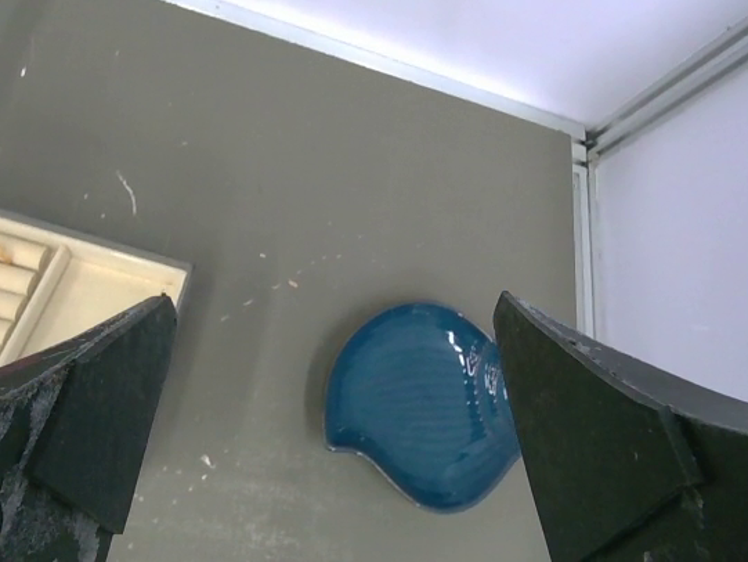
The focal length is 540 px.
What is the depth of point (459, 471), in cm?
42.7
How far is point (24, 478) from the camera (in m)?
0.08
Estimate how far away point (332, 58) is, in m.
0.55
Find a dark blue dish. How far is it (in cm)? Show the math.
Pixel: (418, 403)
Edges: (384, 474), (478, 329)
Span in pixels = √((478 - 384)² + (474 - 329)²) = 173 px
True span ≈ 14.3 cm
Depth = focal length · true span / span in pixels = 540 · 14.3 / 173 = 44.6 cm
